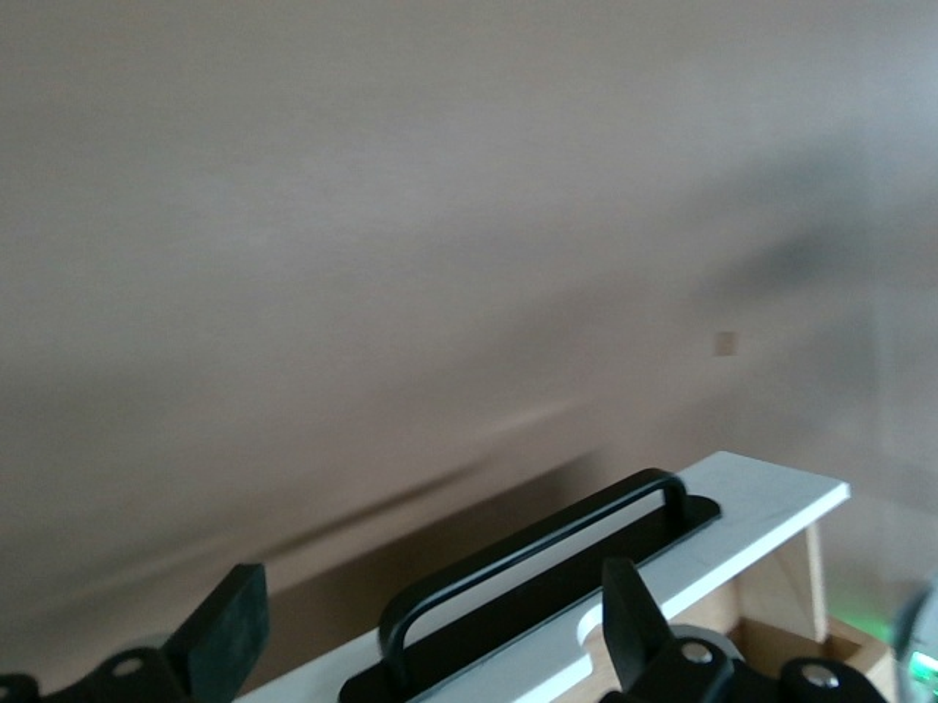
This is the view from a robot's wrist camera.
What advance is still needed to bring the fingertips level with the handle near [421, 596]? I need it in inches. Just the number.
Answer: 2.4
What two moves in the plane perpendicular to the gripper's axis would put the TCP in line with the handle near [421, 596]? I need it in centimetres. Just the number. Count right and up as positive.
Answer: -1.1, -4.0
